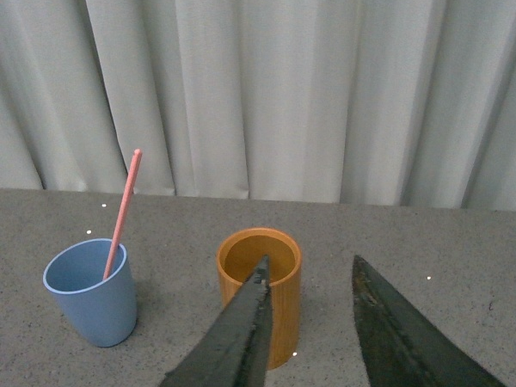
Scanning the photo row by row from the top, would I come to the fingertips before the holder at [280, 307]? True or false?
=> True.
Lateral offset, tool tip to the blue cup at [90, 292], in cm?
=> The left/right displacement of the blue cup at [90, 292] relative to the tool tip is 18.9cm left.
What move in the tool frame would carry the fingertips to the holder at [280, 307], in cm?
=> Measured from the fingertips in the gripper's own frame, the holder at [280, 307] lies 0.4cm left, 18.6cm down and 14.2cm forward.
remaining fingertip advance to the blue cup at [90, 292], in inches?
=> The gripper's remaining advance to be level with the blue cup at [90, 292] is 6.2in.
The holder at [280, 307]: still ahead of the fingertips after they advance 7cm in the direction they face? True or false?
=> true
